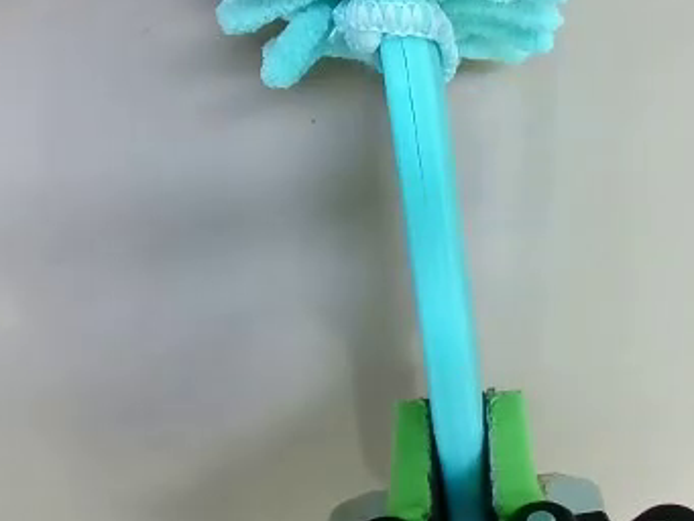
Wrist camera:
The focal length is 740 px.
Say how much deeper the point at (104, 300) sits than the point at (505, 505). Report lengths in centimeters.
7.4 centimeters
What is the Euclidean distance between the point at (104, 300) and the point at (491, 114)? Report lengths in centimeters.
11.4 centimeters
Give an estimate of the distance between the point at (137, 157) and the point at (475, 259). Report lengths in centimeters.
9.3 centimeters
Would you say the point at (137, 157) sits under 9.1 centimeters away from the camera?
no
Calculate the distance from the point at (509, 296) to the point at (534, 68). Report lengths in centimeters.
6.4 centimeters
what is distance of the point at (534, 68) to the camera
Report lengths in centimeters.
19.7 centimeters
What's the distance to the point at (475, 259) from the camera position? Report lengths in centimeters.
19.8 centimeters
